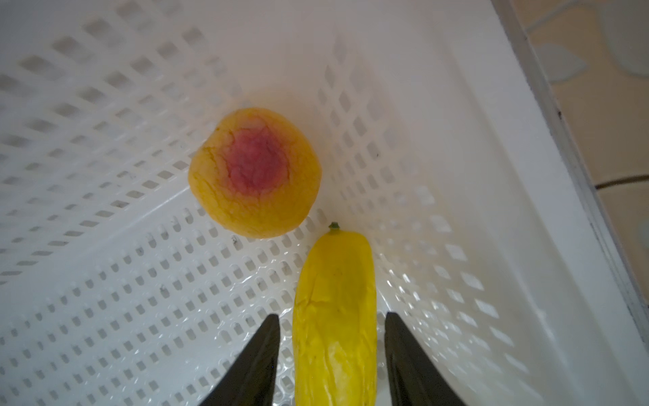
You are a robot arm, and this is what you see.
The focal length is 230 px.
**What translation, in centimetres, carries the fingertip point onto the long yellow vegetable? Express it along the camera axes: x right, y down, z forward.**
(0.2, 0.1, 1.3)

